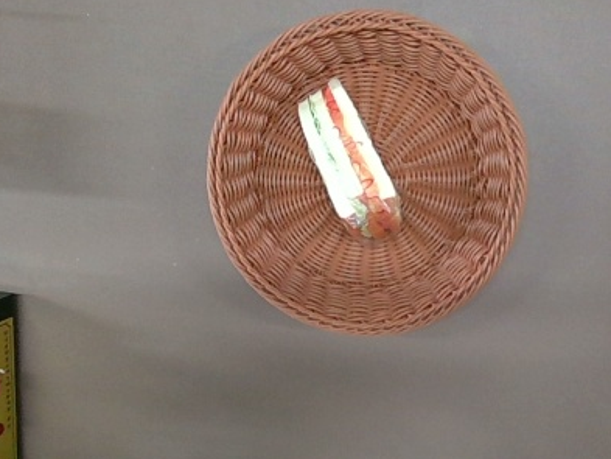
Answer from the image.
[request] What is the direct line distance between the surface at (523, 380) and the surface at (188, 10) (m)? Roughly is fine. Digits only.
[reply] 0.51
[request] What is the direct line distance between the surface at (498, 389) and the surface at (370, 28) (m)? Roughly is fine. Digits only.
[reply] 0.39
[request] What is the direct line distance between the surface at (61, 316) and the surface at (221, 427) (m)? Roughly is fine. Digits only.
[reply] 0.21
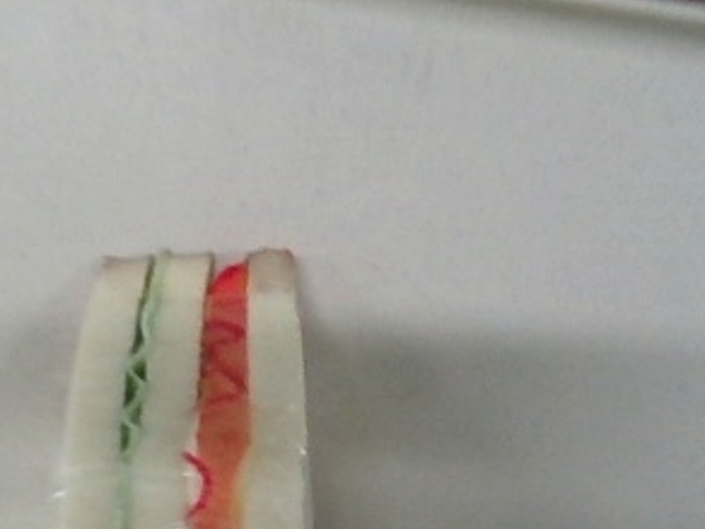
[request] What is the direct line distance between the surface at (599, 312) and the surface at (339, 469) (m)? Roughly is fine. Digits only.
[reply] 0.07
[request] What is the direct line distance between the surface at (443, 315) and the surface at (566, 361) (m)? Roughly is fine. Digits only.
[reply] 0.03
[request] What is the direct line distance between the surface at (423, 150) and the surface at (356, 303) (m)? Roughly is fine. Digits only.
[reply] 0.04
